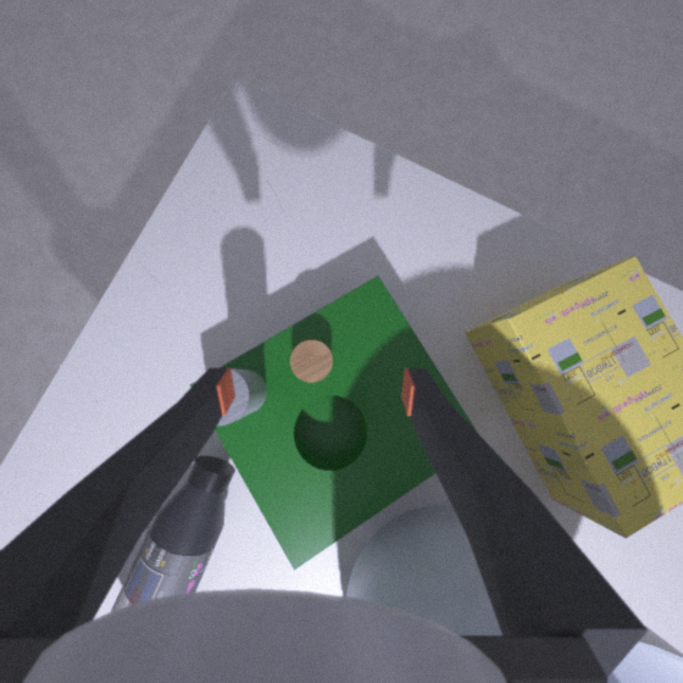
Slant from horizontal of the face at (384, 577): 85 degrees
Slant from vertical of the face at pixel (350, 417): 90 degrees
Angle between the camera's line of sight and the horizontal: 82 degrees
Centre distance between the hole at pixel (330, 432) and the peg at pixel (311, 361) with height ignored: 0.05 metres
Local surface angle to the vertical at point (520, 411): 0 degrees
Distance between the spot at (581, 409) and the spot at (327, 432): 0.18 metres
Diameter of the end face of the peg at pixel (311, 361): 0.03 metres
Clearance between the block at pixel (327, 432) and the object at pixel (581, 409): 0.04 metres
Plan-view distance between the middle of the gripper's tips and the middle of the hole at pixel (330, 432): 0.04 metres
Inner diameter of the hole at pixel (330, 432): 0.05 metres
